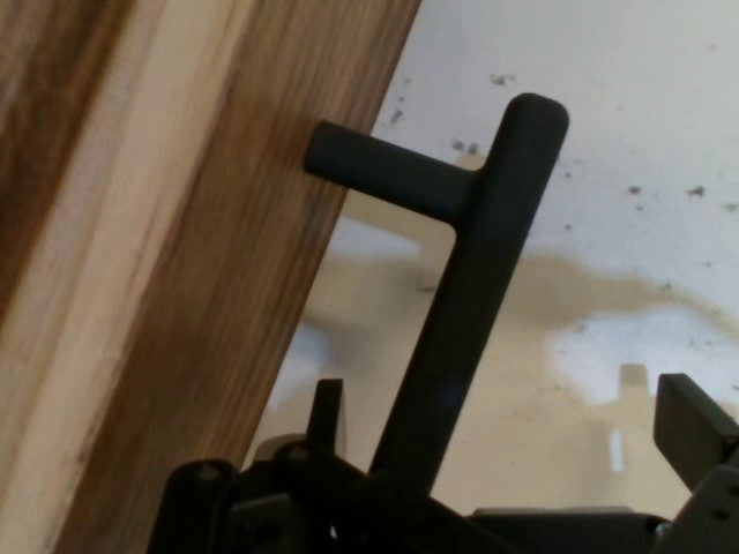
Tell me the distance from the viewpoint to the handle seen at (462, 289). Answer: About 15.9cm.
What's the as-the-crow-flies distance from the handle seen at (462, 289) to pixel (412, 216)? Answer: About 7.8cm.
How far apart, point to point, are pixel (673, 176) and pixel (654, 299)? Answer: About 3.9cm.
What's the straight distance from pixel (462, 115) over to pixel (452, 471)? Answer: About 11.6cm.
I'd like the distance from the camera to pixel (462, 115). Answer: About 23.3cm.
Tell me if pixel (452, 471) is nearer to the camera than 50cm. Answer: Yes.
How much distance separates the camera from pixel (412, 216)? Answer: About 23.4cm.
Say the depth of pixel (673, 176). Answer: About 22.0cm.
